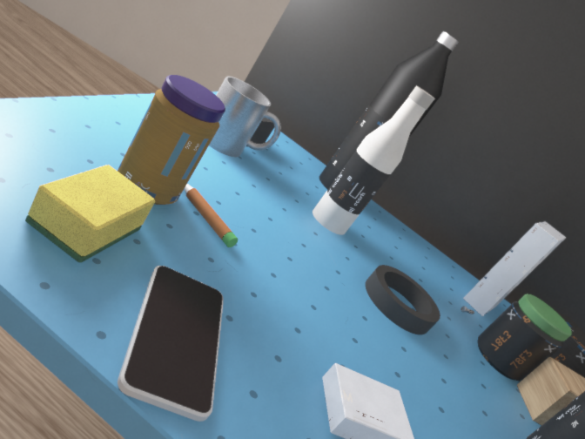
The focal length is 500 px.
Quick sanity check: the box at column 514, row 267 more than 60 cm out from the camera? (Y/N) Y
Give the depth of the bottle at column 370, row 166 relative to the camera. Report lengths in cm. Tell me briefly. 69.7 cm.
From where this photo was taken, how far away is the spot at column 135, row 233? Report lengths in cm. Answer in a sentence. It's 46.9 cm away.
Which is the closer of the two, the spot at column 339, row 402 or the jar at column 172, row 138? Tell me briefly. Looks like the spot at column 339, row 402.
